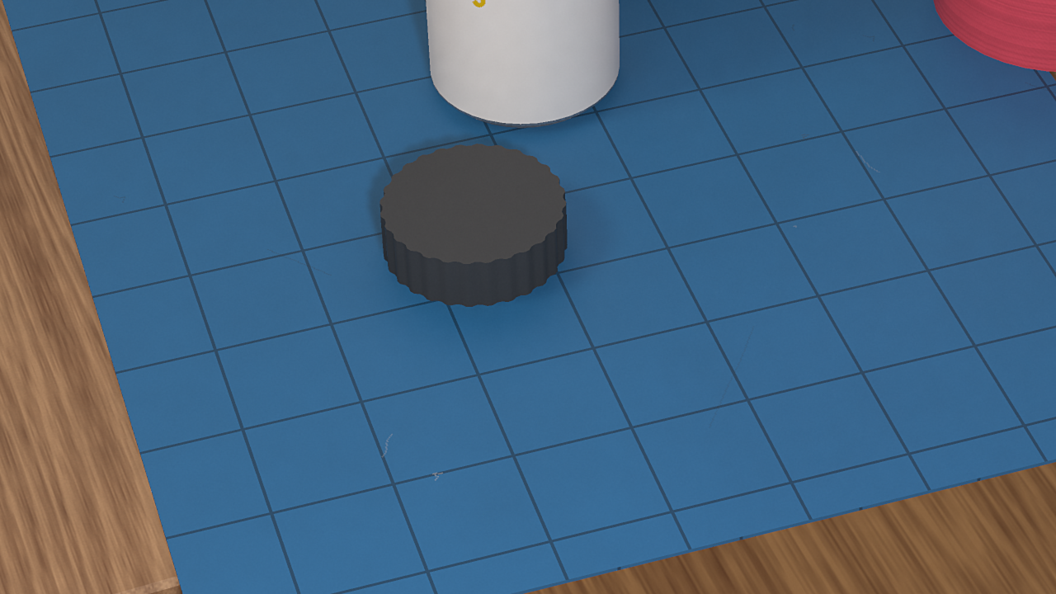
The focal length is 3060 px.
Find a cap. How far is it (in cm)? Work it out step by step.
Location: (473, 224)
Edges: (381, 230), (566, 220)
Size in the image = √((566 - 381)² + (230 - 220)²) = 185 px
True size ≈ 6.0 cm
Distance = focal length × true size / size in the image = 3060 × 6.0 / 185 = 99.2 cm
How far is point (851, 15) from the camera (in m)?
1.09
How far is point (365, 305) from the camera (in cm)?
98.5
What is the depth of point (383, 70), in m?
1.08
